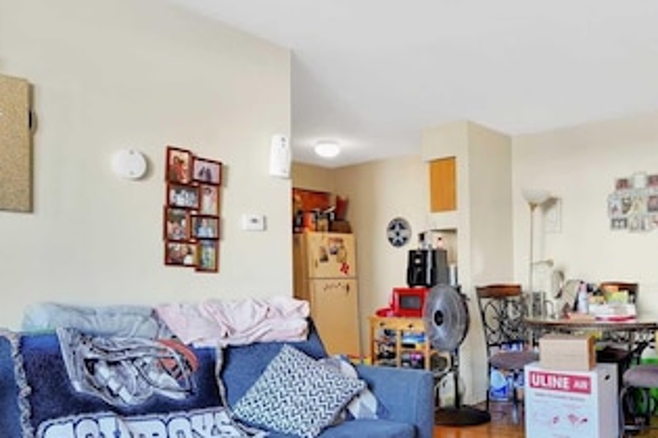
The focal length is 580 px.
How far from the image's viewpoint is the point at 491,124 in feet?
16.4

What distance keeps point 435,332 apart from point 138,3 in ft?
8.56

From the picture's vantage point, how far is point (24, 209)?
251cm

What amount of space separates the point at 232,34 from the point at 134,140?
846 mm

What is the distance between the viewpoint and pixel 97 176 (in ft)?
9.05

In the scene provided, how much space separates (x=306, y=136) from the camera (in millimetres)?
5559

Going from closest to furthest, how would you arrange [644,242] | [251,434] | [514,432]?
[251,434] < [514,432] < [644,242]

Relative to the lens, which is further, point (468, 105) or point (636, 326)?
point (468, 105)

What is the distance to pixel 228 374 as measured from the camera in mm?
2600

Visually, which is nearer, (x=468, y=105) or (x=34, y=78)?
(x=34, y=78)

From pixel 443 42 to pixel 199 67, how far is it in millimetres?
1316

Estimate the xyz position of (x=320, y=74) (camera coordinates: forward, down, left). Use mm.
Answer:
(3985, -909, 16)

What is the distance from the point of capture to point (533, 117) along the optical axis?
477cm

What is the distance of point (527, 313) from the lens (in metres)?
4.80

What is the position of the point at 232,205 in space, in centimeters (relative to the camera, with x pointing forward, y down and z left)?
(322, -5, 48)

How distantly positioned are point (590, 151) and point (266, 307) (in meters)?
3.31

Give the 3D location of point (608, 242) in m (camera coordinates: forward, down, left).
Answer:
(4.62, 0.20, -2.36)

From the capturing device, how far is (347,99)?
4465 mm

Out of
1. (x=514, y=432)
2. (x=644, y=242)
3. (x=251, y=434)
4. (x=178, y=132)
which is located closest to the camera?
(x=251, y=434)

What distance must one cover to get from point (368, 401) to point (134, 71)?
183 centimetres

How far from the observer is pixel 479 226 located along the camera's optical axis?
4.85m

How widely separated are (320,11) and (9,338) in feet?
6.60

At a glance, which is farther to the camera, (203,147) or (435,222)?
(435,222)
